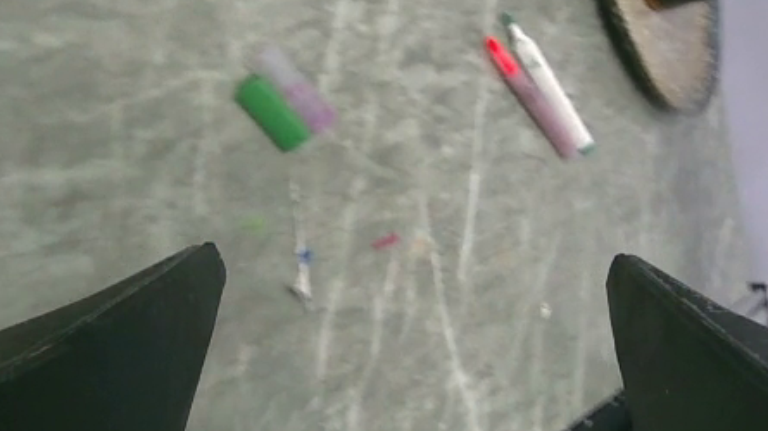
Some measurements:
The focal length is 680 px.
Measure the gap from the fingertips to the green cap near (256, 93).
Roughly 127 mm
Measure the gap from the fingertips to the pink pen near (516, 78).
Roughly 259 mm
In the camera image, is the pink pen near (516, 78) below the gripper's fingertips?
No
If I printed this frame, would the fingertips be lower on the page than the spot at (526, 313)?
No
